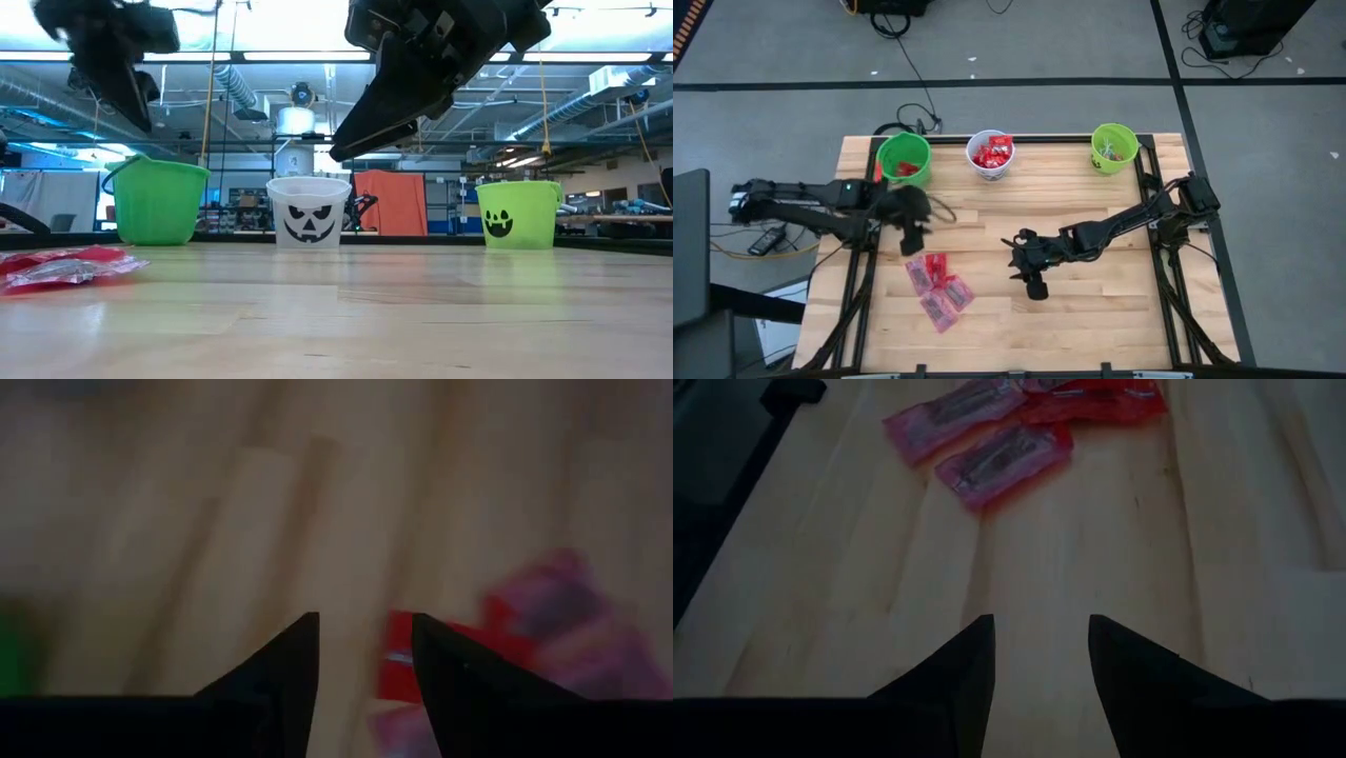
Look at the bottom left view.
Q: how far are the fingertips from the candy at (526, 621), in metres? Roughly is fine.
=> approx. 0.20 metres
